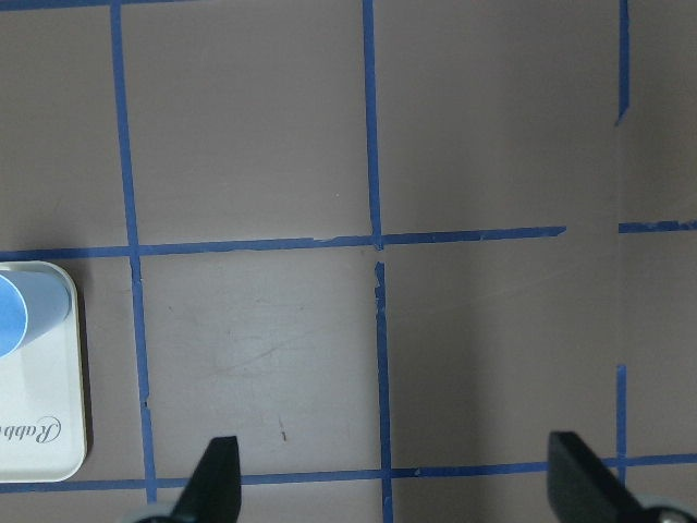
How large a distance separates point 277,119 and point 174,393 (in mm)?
292

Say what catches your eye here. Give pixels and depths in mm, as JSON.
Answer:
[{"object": "cream tray", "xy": [44, 436], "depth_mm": 508}, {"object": "light blue cup", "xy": [16, 326], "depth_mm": 432}]

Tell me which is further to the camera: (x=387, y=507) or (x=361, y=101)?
(x=387, y=507)

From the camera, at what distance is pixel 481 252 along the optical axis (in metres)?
0.499

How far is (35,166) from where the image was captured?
489 mm

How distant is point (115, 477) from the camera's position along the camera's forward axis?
1.694 ft

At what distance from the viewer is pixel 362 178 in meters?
0.492

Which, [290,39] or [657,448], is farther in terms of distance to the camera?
[657,448]

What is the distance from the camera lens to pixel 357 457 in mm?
515

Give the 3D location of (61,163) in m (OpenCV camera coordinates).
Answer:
(-0.281, -0.097, 0.489)

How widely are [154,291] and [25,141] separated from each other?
190mm

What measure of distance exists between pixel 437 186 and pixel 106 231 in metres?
0.327

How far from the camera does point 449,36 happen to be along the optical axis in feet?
1.578

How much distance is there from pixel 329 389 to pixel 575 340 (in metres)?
0.252

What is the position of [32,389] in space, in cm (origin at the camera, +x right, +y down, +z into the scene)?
(-32.0, 12.6, 50.5)

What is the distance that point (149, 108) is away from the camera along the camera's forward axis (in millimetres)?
485

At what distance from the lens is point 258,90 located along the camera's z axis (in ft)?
1.589
